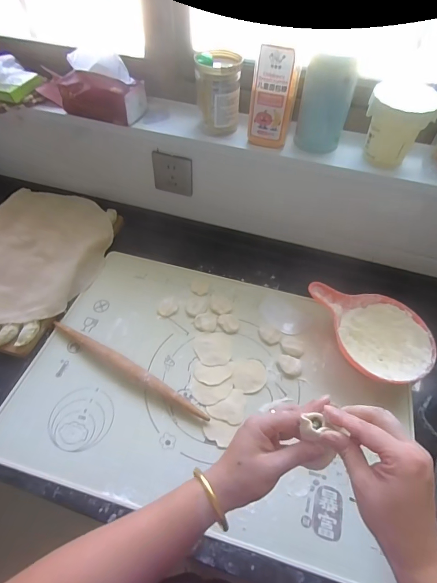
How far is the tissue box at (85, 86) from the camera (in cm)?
67.9
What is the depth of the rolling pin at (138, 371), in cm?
60.0
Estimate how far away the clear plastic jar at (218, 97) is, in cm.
63.9
